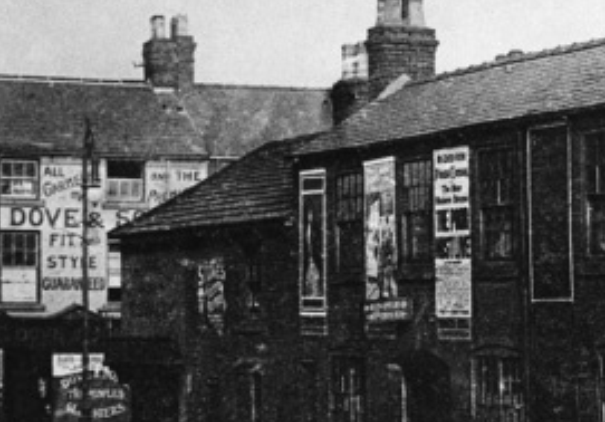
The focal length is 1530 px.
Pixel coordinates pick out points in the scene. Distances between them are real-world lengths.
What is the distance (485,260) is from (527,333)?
1514mm

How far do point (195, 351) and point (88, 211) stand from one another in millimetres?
13588

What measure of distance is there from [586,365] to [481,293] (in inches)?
102

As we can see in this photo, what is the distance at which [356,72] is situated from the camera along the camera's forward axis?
31.1 meters

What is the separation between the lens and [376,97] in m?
30.2

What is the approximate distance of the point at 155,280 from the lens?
3333 cm

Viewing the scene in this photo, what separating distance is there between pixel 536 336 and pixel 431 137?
3.91m

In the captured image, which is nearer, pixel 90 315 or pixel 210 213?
pixel 210 213

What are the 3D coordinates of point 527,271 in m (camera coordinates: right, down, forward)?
(3.32, 0.89, 22.34)

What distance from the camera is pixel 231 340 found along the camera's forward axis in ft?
99.1

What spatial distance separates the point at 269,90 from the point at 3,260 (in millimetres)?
10389

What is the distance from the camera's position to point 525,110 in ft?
74.6

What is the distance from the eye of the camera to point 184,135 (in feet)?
153

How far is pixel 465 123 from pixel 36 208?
949 inches

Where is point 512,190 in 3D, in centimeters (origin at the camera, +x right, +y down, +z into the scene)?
(316, -30, 2288)

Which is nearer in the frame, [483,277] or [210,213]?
[483,277]

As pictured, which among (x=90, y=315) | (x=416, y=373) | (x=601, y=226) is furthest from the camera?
(x=90, y=315)

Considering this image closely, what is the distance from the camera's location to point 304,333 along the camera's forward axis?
2760 centimetres

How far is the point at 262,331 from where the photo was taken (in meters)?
29.0

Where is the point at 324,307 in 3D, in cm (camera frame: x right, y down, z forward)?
(40, 169, 2704)

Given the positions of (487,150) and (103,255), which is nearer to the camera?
(487,150)

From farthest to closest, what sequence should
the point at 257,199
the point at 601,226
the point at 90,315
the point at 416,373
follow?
1. the point at 90,315
2. the point at 257,199
3. the point at 416,373
4. the point at 601,226

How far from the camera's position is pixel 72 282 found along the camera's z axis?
45687 millimetres
